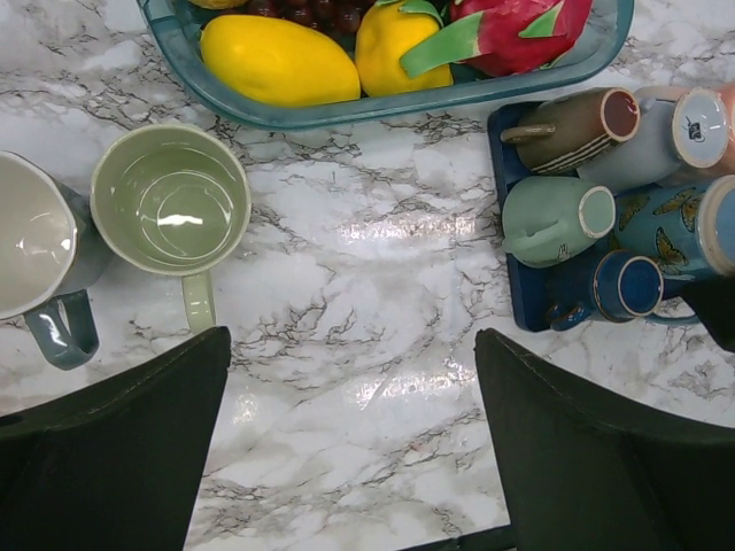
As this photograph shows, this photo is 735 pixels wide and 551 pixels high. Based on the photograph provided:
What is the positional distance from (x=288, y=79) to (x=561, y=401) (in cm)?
27.9

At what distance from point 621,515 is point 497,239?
373 mm

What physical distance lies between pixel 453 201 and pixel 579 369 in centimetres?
21.5

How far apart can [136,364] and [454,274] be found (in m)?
0.270

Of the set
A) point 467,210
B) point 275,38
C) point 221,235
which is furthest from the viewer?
point 467,210

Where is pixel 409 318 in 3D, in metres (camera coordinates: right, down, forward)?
(0.034, 0.033, 0.396)

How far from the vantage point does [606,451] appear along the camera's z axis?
67 mm

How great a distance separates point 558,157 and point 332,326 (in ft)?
0.788

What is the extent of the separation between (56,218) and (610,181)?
0.457 meters

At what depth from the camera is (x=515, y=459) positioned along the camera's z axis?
0.110m

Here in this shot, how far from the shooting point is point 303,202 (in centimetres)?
36.7

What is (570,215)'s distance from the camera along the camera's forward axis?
359mm

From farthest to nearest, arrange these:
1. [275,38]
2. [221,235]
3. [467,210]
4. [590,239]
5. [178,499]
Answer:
[467,210] → [590,239] → [221,235] → [275,38] → [178,499]

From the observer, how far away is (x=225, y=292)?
1.151ft

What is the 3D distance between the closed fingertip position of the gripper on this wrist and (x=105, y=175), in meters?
0.195

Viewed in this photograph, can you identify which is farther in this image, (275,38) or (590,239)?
(590,239)

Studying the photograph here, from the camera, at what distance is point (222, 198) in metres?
0.347

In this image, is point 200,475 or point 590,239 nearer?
point 200,475

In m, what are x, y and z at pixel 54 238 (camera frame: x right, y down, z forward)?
(-0.223, -0.030, 0.313)

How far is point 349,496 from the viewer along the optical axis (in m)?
0.384

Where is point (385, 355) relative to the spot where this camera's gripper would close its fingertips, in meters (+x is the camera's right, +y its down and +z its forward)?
(0.019, 0.046, 0.241)

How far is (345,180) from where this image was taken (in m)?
0.377

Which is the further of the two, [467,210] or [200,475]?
[467,210]

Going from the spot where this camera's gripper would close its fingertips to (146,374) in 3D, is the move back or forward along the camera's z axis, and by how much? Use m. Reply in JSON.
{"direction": "back", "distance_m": 0.048}

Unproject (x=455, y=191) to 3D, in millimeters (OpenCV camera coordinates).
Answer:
(77, -81, 407)

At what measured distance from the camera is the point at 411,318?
0.397 m

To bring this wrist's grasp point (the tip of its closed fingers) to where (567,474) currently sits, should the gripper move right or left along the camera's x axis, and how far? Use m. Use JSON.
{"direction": "right", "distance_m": 0.042}
